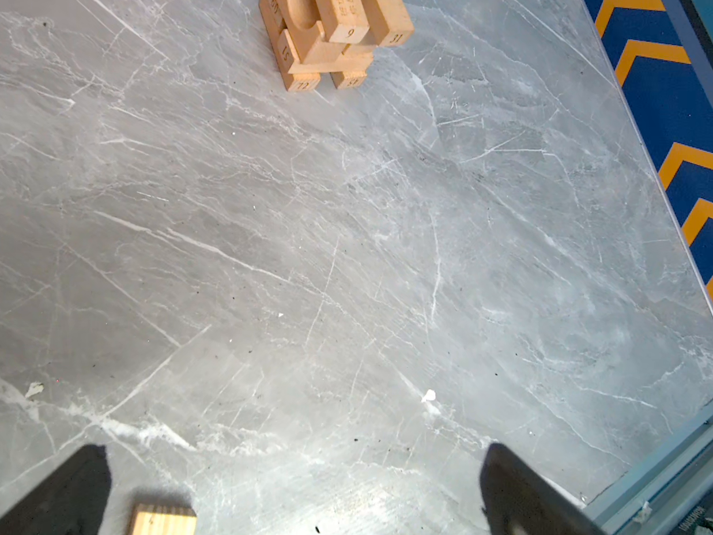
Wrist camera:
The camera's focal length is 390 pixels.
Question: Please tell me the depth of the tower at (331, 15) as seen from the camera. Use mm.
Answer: 236 mm

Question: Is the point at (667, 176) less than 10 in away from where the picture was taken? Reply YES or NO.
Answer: NO

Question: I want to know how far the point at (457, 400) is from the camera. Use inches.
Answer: 12.4 in

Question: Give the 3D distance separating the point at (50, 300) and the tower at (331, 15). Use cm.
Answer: 22.6 cm

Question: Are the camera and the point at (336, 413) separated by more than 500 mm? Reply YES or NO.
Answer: NO

